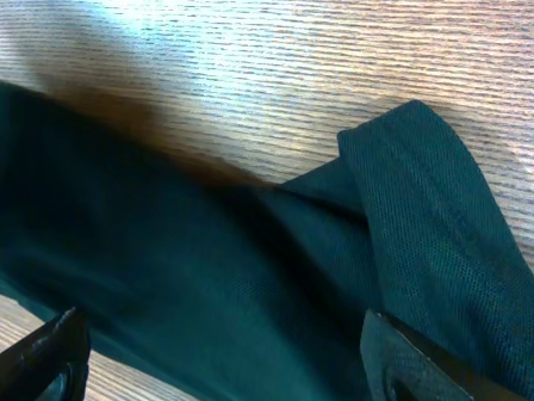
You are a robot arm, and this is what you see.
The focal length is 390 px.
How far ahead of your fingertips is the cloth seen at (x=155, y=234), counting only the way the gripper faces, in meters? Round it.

0.07m

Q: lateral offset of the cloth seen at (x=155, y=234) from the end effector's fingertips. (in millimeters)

left: 35mm

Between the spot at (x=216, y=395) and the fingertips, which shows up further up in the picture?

the fingertips

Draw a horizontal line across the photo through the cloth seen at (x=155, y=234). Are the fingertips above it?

no

